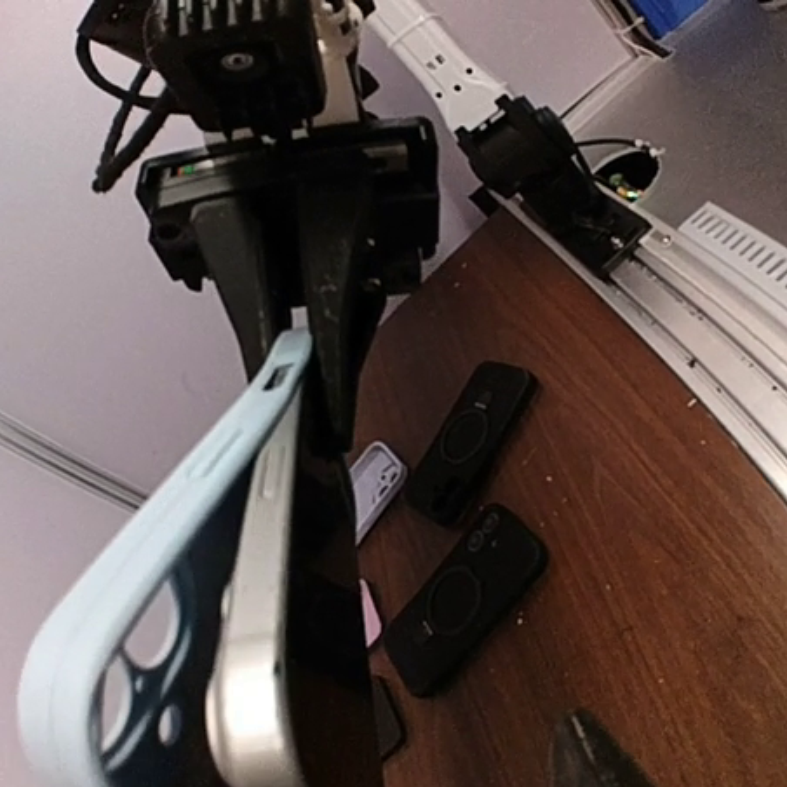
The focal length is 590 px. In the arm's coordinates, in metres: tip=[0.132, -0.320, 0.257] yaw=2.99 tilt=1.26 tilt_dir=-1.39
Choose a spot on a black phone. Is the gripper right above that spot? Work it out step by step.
Black phone: pixel (498, 558)
Where the gripper would land: (775, 767)
Error right in the image ≈ -0.155 m
Error up in the image ≈ 0.178 m
Image right, in the arm's axes = (cos(yaw), sin(yaw)) = (cos(2.99), sin(2.99)) = (-0.989, 0.151)
Image up, in the arm's axes = (-sin(yaw), cos(yaw)) = (-0.151, -0.989)
Move = error right × image right + error up × image up = -0.155 × (-0.989, 0.151) + 0.178 × (-0.151, -0.989) = (0.126, -0.199) m
Target = tip + move = (0.132, -0.320) + (0.126, -0.199) = (0.258, -0.519) m
Length of the move = √(0.126² + (-0.199)²) = 0.236 m
Lined up (within 0.02 m)? 0.236 ≥ 0.02, so no
